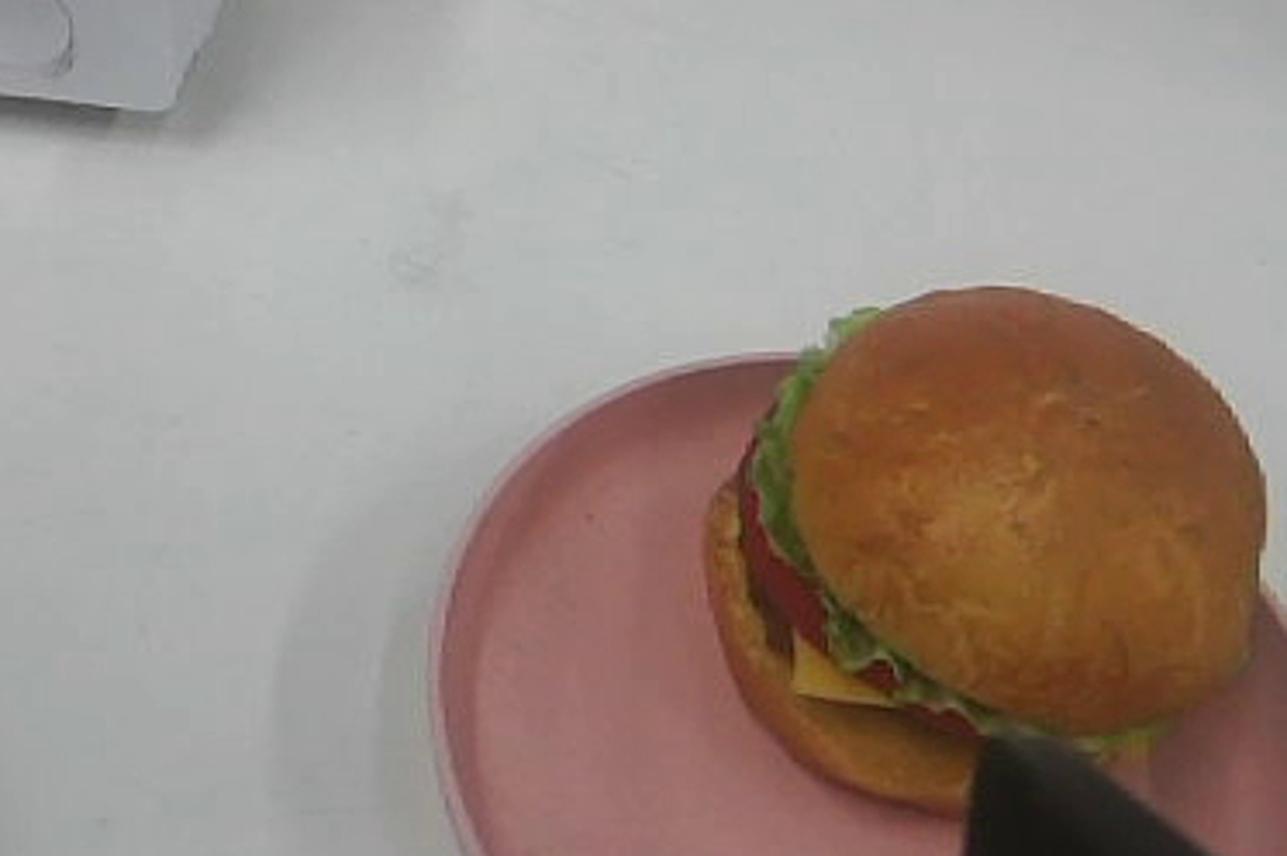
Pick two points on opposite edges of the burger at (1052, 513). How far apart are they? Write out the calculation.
True span ≈ 11.4 cm
Edge pixels: (714, 626), (1248, 448)
Apparent span = √((1248 − 714)² + (626 − 448)²) = 563 px
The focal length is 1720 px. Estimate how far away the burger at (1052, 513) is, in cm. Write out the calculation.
Depth = focal length × true span ÷ apparent span = 1720 × 11.4 ÷ 563 = 34.8 cm
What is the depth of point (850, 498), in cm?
33.2
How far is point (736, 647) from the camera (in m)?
0.37
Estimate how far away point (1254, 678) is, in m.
0.38
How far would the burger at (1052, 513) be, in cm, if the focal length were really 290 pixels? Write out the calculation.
Depth = focal length × true span ÷ apparent span = 290 × 11.4 ÷ 563 = 5.9 cm
